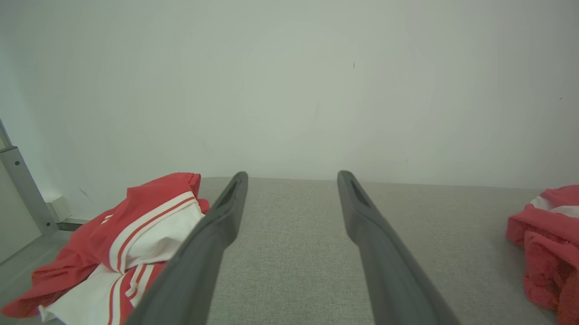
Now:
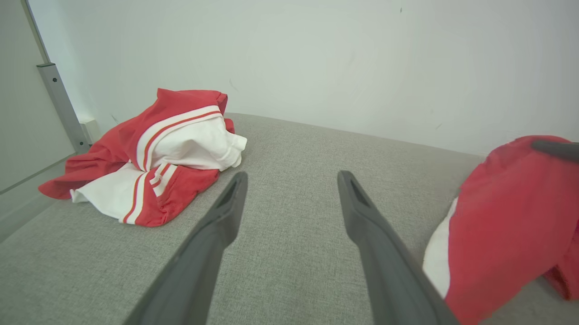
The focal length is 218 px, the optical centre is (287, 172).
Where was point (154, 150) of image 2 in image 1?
[128, 254]
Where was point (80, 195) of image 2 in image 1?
[50, 314]
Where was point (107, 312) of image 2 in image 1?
out of view
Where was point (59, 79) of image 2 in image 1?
[21, 162]
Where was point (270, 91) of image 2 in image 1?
[243, 149]
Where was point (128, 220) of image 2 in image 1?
out of view
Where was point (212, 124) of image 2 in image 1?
[187, 213]
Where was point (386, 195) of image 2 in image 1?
hidden
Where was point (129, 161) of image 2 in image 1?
[102, 264]
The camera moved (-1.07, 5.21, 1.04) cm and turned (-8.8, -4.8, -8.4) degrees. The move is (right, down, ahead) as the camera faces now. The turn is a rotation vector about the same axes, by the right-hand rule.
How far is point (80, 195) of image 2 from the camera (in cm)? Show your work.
Same point in image 1: (50, 314)
Lens distortion: too large to triangulate
Depth ≈ 24.0 cm
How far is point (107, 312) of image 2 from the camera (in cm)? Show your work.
Same point in image 1: out of view, so can't triangulate
Depth ≈ 16.1 cm
